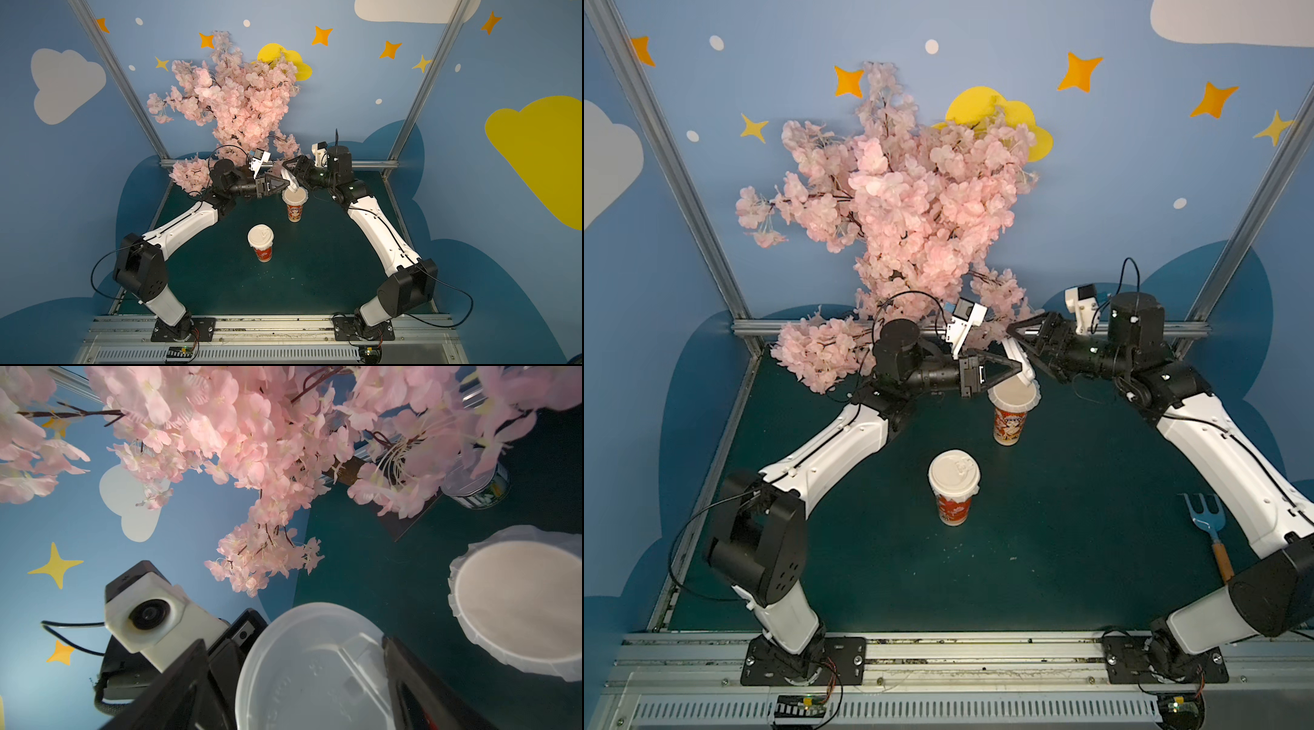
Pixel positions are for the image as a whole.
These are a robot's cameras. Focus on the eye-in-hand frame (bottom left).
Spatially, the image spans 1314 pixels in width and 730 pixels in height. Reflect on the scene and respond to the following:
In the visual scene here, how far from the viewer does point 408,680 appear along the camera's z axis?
0.078 metres

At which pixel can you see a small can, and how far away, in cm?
(478, 486), 30.4 cm

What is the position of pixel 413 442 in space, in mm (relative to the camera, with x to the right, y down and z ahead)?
(100, -74, 166)

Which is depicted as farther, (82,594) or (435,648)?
(82,594)

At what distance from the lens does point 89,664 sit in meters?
0.582

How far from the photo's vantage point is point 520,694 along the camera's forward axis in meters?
0.265

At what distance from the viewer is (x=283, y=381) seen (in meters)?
0.208

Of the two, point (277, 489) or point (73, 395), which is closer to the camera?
point (277, 489)

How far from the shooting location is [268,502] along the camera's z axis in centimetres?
30.3

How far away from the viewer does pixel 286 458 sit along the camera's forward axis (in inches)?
9.02

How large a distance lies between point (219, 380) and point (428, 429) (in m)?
0.168

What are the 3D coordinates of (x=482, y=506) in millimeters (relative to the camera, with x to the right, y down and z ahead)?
(318, -53, 338)

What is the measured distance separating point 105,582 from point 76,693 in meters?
0.300

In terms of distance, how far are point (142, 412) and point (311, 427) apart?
16.8 centimetres

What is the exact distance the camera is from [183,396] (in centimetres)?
15.0

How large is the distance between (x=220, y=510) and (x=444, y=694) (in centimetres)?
71.0

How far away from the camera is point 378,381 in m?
0.137

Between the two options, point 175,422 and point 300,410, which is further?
point 300,410
